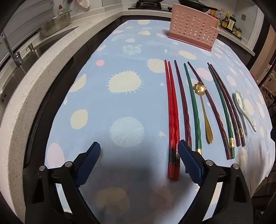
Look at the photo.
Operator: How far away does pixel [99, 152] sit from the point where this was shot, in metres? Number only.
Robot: 0.113
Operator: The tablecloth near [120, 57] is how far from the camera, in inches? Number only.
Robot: 9.0
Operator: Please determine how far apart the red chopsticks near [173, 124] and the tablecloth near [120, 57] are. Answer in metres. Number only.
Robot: 0.193
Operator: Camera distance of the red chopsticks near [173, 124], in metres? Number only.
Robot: 0.149
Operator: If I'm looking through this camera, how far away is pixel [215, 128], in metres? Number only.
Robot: 0.146
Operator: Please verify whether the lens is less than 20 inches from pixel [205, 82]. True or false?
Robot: true
